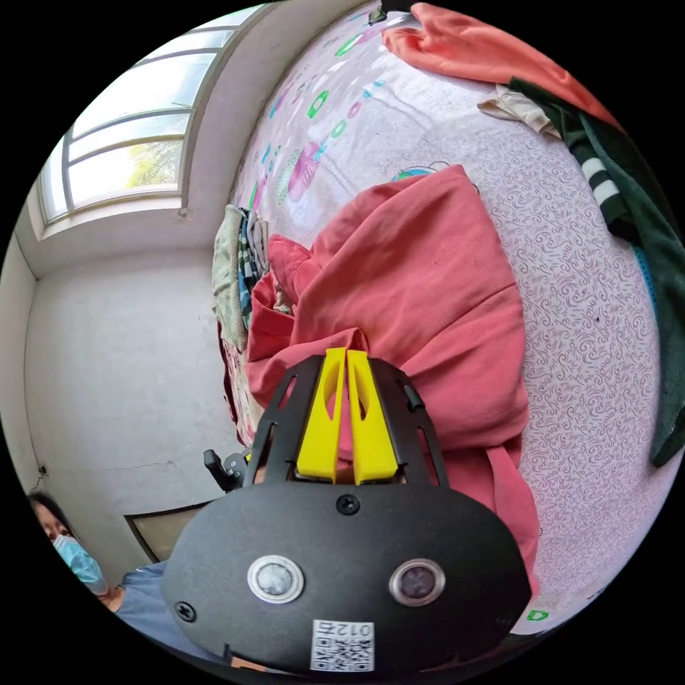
**Question:** how far away is the point at (474, 297) from the point at (208, 354)
(a) 237 centimetres
(b) 427 centimetres
**Answer:** (a)

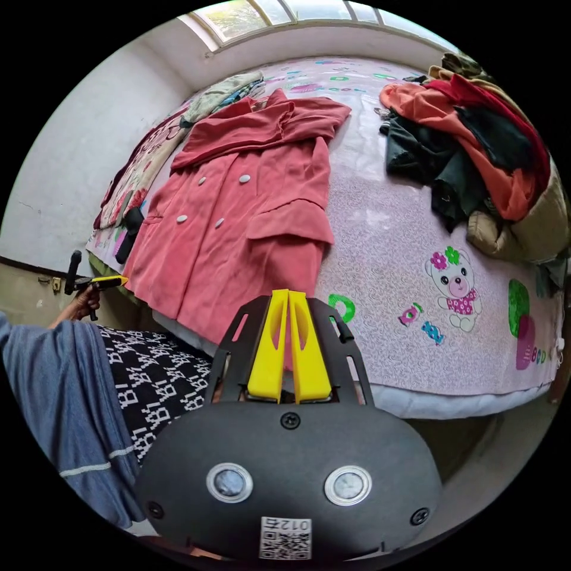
**Question:** how far away is the point at (407, 338) from the point at (426, 320)
(a) 5 centimetres
(b) 2 centimetres
**Answer:** (a)

